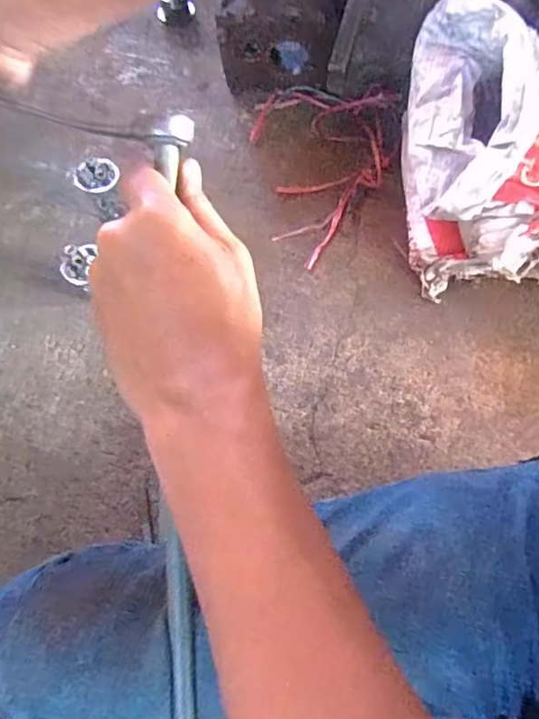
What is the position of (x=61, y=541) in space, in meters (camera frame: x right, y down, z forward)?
(-0.286, 0.250, 0.740)

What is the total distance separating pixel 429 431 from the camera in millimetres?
749

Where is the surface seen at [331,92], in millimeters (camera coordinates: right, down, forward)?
(121, -517, 1004)

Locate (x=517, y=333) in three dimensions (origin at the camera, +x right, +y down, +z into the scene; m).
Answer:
(0.384, -0.041, 0.803)

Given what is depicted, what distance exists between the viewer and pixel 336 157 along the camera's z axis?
0.970 meters

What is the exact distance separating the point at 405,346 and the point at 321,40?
60.9cm

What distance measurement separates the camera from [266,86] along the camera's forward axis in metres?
1.047

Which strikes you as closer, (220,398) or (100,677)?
(220,398)

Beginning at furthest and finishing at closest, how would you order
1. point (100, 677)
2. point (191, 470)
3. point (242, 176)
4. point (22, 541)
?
point (242, 176) → point (22, 541) → point (100, 677) → point (191, 470)

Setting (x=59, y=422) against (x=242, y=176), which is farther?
(x=242, y=176)

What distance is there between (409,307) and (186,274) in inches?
26.24

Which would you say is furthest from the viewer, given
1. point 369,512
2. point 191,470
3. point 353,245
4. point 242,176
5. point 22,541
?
point 242,176

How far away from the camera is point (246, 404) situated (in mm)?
214

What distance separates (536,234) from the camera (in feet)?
2.441

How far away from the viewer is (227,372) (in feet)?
0.716

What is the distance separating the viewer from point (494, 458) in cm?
72.7

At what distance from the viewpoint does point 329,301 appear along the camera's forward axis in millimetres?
853

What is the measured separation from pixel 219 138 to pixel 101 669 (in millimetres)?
980

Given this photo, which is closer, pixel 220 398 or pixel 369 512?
pixel 220 398

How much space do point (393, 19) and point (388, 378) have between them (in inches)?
23.70

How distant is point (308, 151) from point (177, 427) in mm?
898

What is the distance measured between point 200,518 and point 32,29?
0.273 metres

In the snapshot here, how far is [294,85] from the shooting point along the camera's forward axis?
3.409ft
